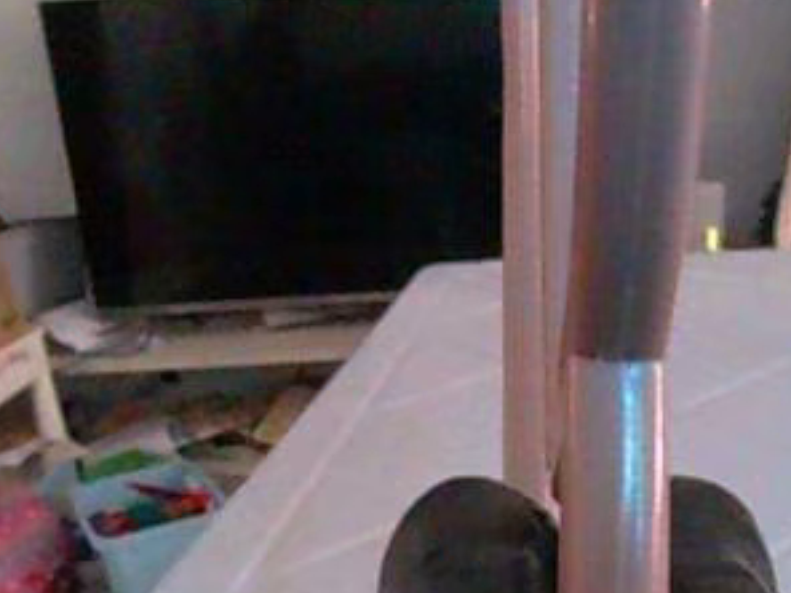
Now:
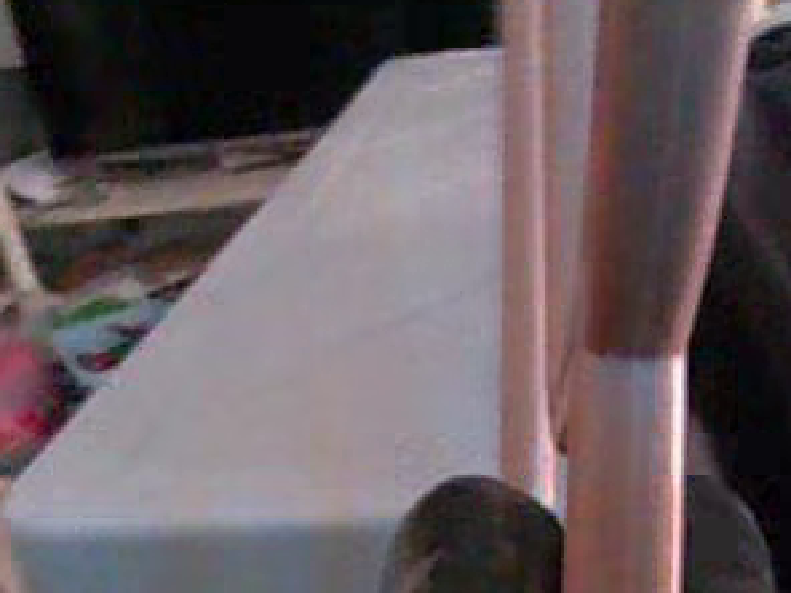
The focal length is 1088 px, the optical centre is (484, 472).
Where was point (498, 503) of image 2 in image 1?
on the gripper
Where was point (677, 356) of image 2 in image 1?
on the gripper
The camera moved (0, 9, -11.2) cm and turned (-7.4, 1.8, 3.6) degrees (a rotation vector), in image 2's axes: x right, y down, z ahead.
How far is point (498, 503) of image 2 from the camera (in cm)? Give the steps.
In image 1: it moves with the camera, so can't triangulate
Depth by eye ≈ 8.1 cm
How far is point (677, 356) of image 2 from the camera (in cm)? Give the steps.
In image 1: it moves with the camera, so can't triangulate
Depth by eye ≈ 6.6 cm
